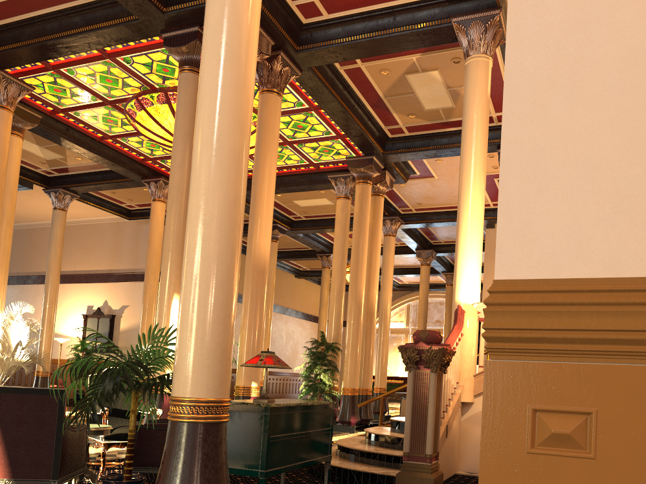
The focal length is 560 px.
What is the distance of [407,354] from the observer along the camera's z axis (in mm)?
5260

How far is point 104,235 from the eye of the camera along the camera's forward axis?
67.4 ft

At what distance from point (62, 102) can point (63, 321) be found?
35.5ft

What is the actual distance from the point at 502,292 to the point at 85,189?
651 inches

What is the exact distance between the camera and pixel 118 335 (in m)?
19.3

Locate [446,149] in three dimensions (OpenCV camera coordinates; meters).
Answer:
(2.52, -1.87, 11.90)

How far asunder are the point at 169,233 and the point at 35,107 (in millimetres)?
5907

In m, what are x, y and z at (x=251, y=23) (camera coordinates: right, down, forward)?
(-0.46, -1.37, 3.95)

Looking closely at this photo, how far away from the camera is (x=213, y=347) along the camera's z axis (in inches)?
134

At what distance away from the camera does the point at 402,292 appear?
96.9 feet

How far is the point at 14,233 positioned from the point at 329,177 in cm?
1464

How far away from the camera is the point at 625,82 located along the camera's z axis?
54.5 inches

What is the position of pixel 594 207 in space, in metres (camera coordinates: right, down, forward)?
(0.65, -0.08, 1.34)

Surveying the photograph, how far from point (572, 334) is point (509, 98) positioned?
2.09 feet

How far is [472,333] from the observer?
22.6ft

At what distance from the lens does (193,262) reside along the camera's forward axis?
352 centimetres

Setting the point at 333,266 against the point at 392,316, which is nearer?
the point at 333,266

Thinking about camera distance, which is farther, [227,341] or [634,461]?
[227,341]

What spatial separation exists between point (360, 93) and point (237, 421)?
25.0 feet

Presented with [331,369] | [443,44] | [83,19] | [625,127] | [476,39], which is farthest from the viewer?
[331,369]

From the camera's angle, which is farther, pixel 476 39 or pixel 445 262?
pixel 445 262

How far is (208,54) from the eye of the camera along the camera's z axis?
3.86 metres

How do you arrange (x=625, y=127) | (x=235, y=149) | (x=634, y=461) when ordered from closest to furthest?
(x=634, y=461)
(x=625, y=127)
(x=235, y=149)
